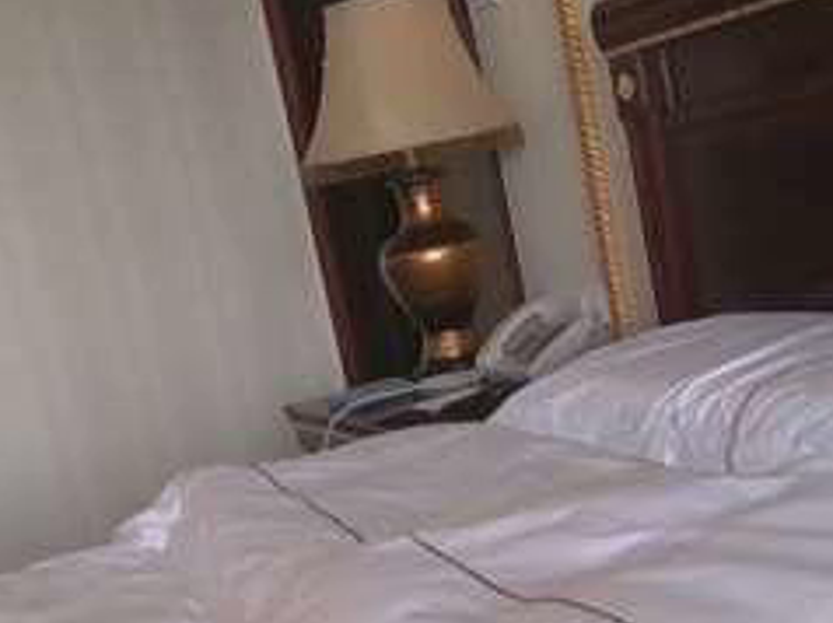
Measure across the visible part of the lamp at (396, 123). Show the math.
True size ≈ 58.2 cm
Edge pixels: (332, 4), (477, 271)
Size in the image = sqrt((477 - 332)^2 + (271 - 4)^2) = 304 px
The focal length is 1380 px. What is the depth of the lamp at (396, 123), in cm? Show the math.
Depth = focal length * true size / size in the image = 1380 * 58.2 / 304 = 264.2 cm
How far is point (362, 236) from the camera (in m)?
3.924
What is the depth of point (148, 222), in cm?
382.6
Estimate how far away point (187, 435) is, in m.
3.949
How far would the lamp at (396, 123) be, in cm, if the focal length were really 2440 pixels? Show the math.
Depth = focal length * true size / size in the image = 2440 * 58.2 / 304 = 467.1 cm
